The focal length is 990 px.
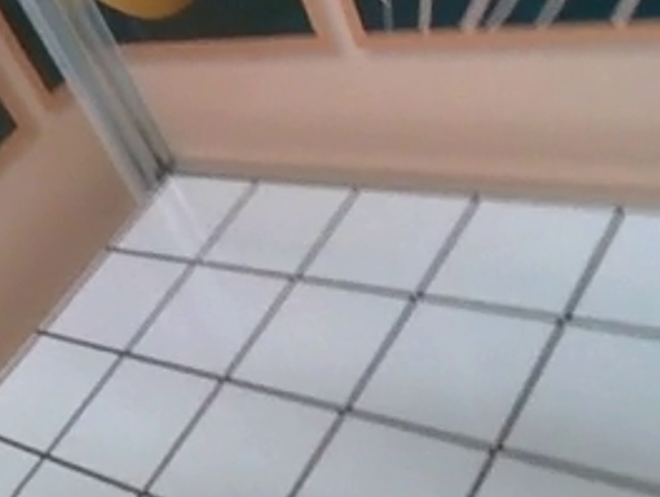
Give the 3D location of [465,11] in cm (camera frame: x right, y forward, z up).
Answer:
(8.4, 68.0, 15.2)

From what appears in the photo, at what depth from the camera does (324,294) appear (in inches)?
28.10

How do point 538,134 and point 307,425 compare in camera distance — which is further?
point 538,134

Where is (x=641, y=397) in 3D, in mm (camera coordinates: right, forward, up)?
(165, 566, -82)

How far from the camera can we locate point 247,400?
659 mm

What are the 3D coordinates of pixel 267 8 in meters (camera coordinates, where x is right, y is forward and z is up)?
(-0.049, 0.762, 0.179)

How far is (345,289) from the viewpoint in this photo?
2.327ft

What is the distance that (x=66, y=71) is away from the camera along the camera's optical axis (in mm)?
874

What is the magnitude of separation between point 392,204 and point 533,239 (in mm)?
119

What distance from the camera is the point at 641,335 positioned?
599 mm

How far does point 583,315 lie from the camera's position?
0.624 m

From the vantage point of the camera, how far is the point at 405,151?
0.789 meters

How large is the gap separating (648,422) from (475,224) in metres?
0.208

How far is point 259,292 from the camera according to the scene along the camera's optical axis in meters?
0.741

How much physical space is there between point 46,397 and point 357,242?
0.262 meters

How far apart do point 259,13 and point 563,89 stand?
0.231 metres

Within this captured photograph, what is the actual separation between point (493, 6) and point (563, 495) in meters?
0.311

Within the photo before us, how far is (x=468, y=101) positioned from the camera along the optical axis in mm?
731

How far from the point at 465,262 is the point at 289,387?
145 millimetres
